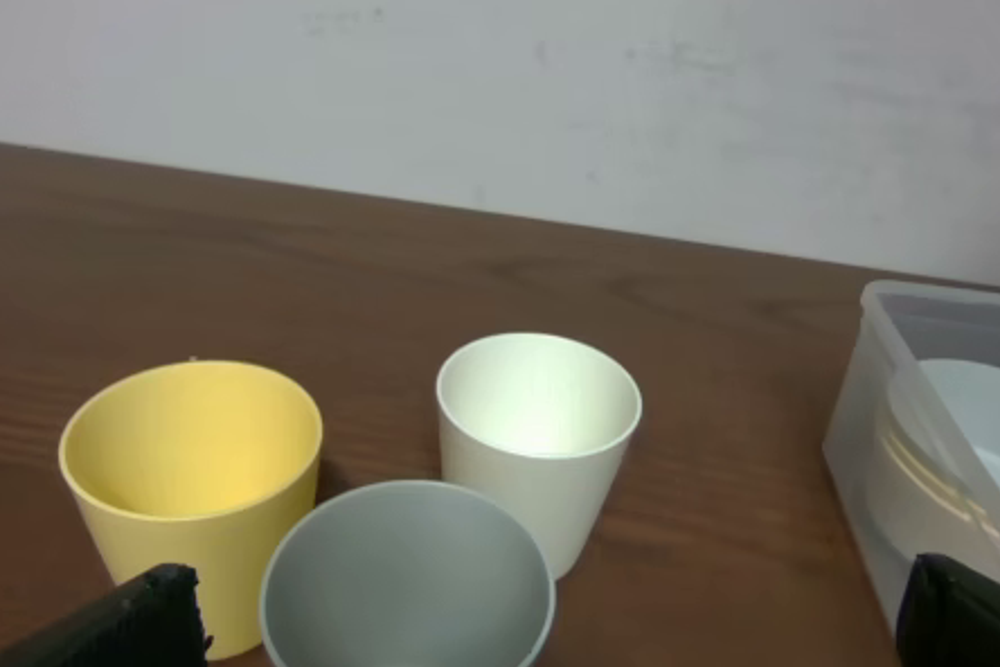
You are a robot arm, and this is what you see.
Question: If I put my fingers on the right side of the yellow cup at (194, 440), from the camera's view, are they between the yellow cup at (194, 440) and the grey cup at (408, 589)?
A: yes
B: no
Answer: A

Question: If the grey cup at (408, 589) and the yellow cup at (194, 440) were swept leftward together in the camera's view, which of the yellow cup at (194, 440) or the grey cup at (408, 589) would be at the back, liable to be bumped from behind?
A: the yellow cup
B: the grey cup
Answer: B

